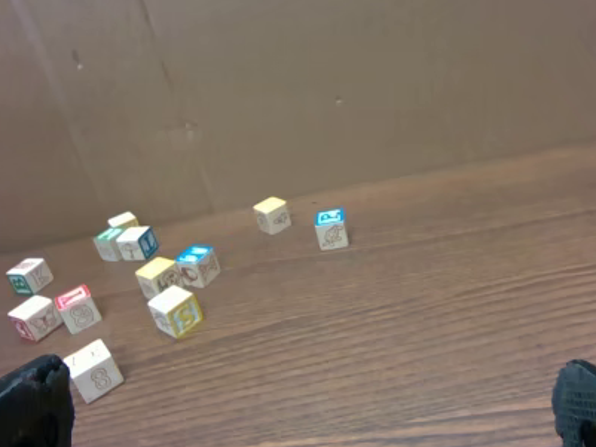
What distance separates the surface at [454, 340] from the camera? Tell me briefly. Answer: Close to 34.1 cm.
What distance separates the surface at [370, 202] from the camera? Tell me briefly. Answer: Close to 56.5 cm.
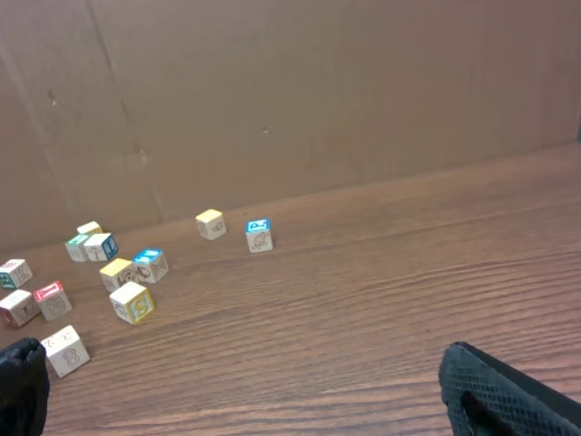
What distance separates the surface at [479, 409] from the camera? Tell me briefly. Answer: Close to 8.4 cm.
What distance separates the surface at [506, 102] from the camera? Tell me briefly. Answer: Close to 59.5 cm.
